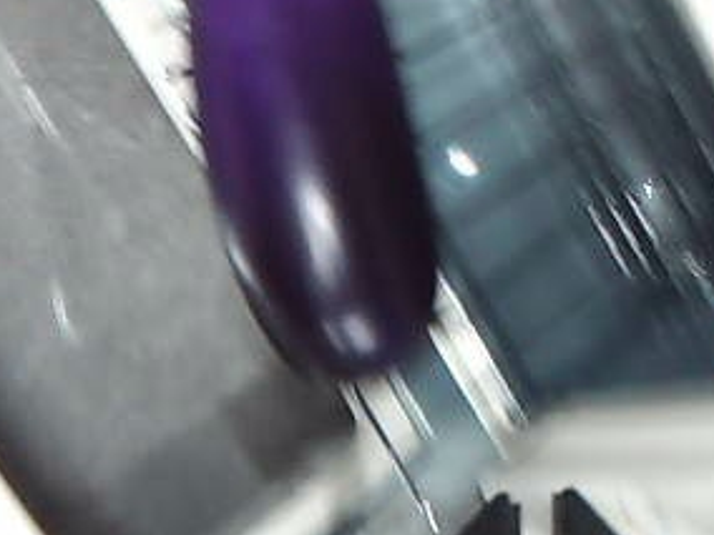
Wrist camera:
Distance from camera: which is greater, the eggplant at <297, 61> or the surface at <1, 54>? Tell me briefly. The surface at <1, 54>, I'd say.
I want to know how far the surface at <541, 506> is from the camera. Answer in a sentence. I'd say 0.338 meters.
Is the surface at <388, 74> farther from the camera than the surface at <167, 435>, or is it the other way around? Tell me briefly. Farther: the surface at <167, 435>
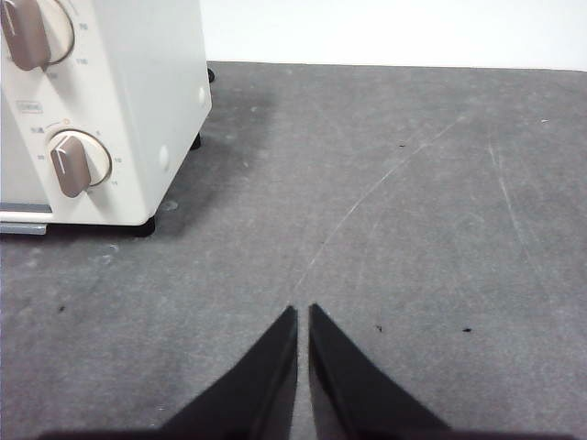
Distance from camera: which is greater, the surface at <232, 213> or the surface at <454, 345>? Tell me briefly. The surface at <232, 213>, I'd say.
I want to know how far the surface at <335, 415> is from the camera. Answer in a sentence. I'd say 0.076 meters.
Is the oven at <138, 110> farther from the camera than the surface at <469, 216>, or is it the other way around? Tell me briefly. Farther: the surface at <469, 216>
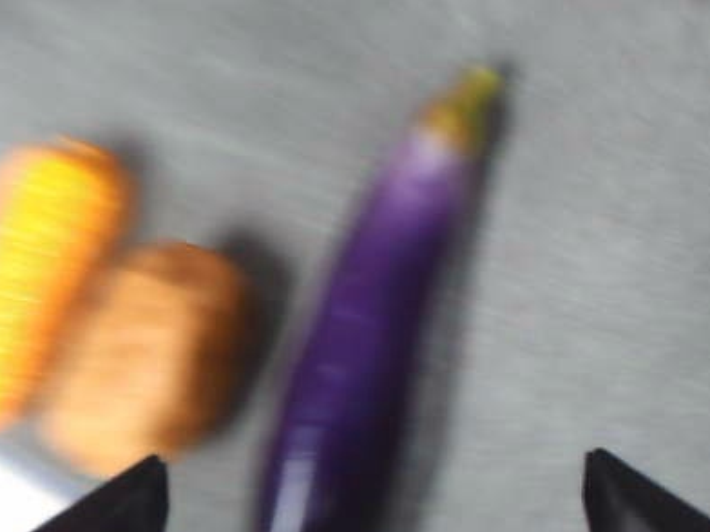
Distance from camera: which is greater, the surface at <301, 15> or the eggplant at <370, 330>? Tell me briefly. The surface at <301, 15>, I'd say.
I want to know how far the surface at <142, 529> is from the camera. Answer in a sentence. I'd say 0.108 meters.
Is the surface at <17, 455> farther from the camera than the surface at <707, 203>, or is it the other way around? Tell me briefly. Farther: the surface at <17, 455>
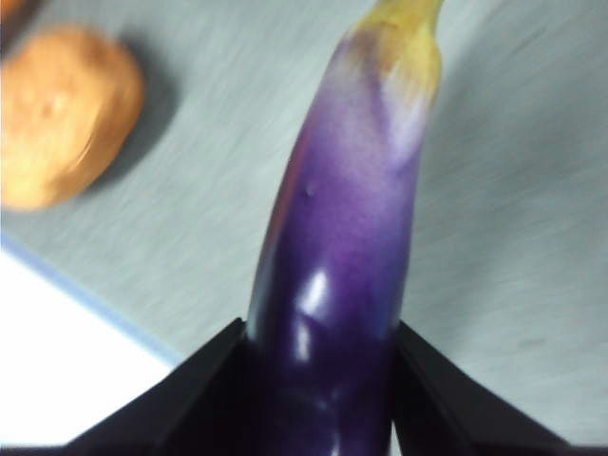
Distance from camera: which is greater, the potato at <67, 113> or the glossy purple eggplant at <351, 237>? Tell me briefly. The potato, I'd say.
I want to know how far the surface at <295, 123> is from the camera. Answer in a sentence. I'd say 0.239 meters.
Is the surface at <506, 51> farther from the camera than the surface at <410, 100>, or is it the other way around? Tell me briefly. Farther: the surface at <506, 51>
